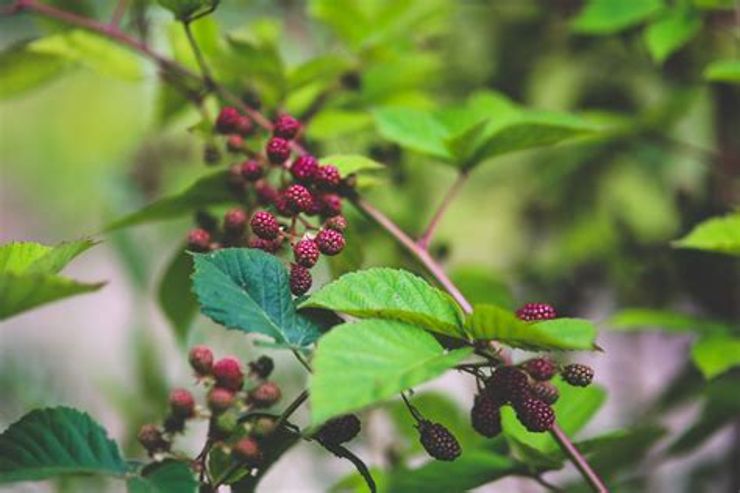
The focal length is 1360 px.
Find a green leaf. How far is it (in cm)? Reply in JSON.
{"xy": [373, 365], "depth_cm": 43.4}
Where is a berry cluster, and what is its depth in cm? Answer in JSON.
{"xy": [277, 198], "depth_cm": 51.9}
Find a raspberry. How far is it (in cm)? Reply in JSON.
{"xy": [339, 429], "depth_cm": 47.0}
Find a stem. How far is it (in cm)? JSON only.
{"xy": [442, 211], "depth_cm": 59.7}
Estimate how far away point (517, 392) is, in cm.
46.8
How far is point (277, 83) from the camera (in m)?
0.653
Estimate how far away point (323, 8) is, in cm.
69.8
